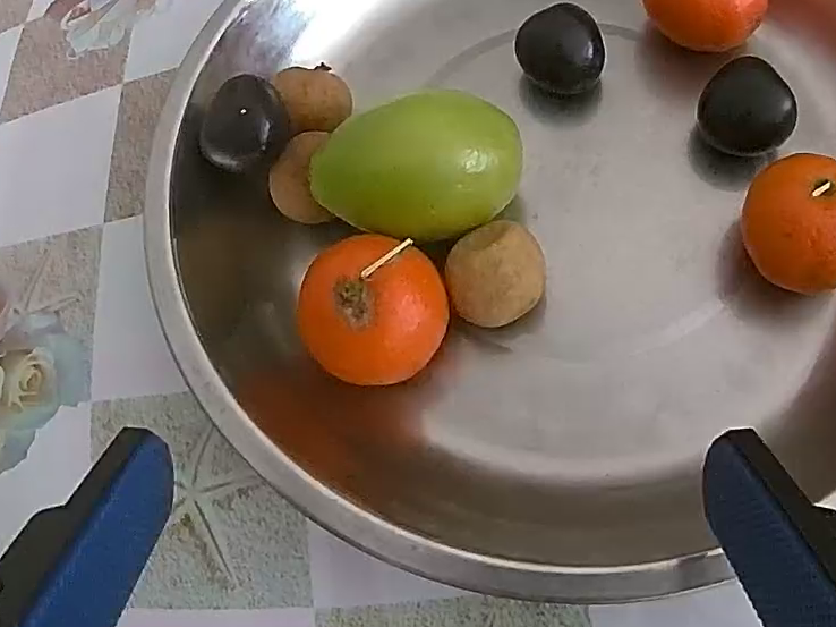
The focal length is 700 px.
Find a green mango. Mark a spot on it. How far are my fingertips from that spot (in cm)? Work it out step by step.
Where the fingertips would meet: pixel (438, 435), depth ~ 12.9 cm
Green mango: pixel (433, 163), depth ~ 16.5 cm
Forward = object depth - fingertip depth = 16.5 - 12.9 = 3.6 cm
Right of the fingertips ~ -0.1 cm
Down from the fingertips ~ -5.6 cm
Straight-line distance = sqrt(forward**2 + right**2 + down**2) = sqrt(3.6**2 + (-0.1)**2 + (-5.6)**2) = 6.7 cm
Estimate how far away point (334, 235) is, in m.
0.196
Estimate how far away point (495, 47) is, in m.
0.221
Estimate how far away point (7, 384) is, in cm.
19.4
